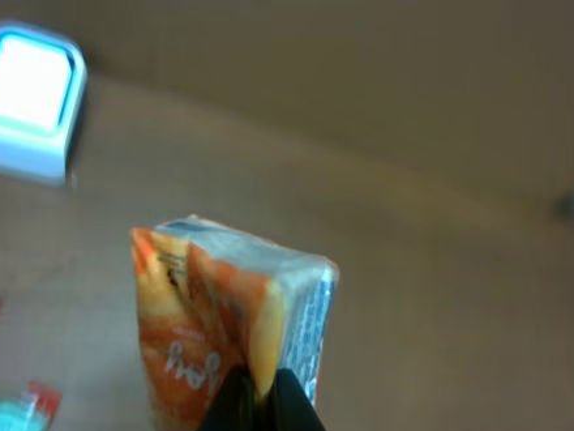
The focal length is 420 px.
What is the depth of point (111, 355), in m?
0.42
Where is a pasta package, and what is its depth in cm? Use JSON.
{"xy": [235, 291], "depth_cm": 9.1}
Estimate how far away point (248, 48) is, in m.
0.48
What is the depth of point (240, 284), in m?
0.09
